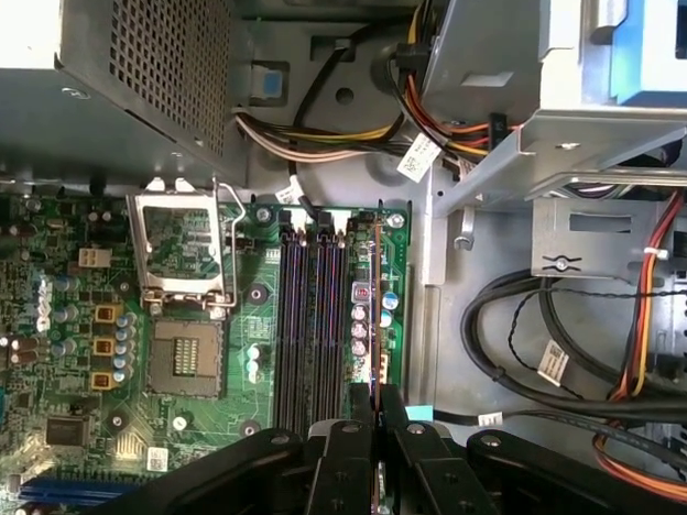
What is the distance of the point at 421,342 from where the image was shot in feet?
0.80

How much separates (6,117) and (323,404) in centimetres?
18.0

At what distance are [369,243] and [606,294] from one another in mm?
133

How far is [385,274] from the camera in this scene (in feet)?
0.77

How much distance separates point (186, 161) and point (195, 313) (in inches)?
3.58

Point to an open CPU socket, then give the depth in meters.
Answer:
[184, 358], 0.237 meters

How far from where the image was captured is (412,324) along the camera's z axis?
0.792 ft

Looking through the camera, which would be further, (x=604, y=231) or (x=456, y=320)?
(x=456, y=320)

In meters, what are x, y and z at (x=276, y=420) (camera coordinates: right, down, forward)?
(-0.035, 0.087, 0.229)

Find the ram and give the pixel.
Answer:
(377,313)

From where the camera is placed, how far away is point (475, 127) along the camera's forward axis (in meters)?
0.21

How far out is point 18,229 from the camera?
0.767 feet

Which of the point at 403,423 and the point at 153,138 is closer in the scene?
the point at 403,423

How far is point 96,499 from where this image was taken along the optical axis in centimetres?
23.1

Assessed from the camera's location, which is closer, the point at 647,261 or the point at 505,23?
the point at 505,23

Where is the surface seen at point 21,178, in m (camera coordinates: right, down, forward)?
(-0.182, -0.044, 0.244)

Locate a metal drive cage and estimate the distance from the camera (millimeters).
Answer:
[542, 92], 88 millimeters

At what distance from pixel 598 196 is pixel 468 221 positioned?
59 millimetres

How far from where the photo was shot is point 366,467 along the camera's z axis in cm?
9.1

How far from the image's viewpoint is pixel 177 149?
165mm
